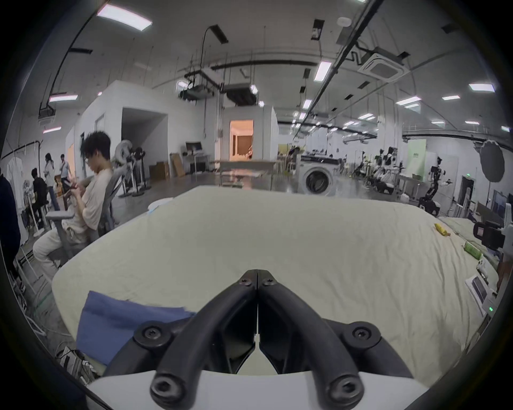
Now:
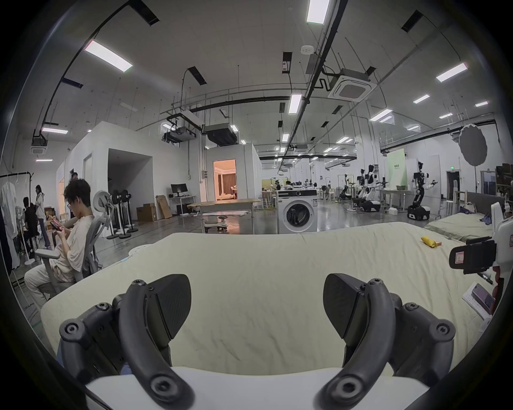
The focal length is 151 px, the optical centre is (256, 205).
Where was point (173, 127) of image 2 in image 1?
[190, 85]
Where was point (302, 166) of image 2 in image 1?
[319, 136]
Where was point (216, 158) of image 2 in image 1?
[233, 118]
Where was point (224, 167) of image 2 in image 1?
[240, 128]
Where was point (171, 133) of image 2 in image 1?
[188, 91]
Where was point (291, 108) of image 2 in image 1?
[318, 75]
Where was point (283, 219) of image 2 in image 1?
[303, 184]
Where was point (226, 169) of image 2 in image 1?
[242, 130]
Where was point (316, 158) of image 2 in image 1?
[335, 129]
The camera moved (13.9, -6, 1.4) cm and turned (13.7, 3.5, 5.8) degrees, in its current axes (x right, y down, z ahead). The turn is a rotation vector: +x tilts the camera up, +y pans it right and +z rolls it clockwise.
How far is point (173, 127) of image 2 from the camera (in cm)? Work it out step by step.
Same point in image 1: (190, 85)
Lens distortion: too large to triangulate
Depth: about 524.1 cm
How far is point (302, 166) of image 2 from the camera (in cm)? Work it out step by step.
Same point in image 1: (319, 136)
Lens distortion: too large to triangulate
Depth: about 828.1 cm
